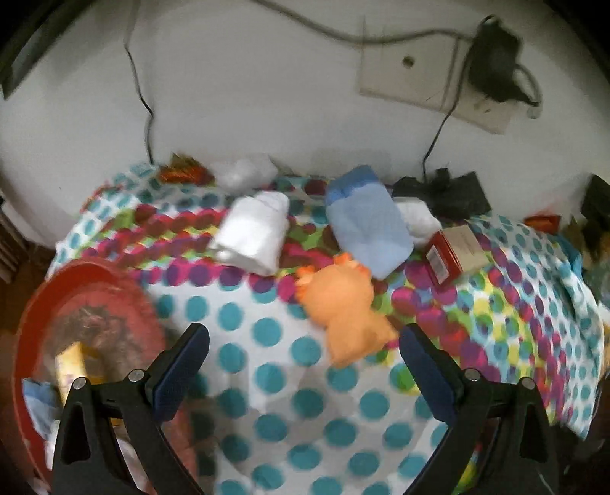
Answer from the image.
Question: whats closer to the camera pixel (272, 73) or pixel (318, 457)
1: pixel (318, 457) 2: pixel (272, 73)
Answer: 1

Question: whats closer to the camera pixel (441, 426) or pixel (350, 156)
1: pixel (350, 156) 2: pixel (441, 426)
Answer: 2

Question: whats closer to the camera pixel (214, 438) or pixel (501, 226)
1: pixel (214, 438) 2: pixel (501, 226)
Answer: 1

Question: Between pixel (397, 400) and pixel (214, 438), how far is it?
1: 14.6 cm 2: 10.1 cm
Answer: 1

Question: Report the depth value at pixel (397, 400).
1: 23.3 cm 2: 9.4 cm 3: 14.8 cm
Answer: 3

